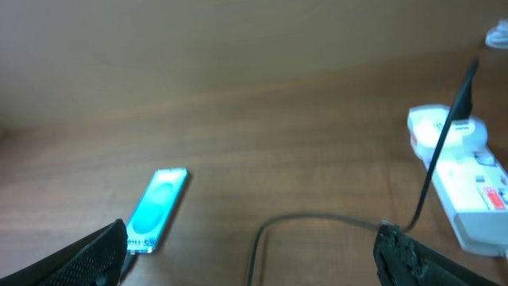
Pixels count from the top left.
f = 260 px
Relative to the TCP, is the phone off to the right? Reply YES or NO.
NO
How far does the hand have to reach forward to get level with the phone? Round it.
0.24 m
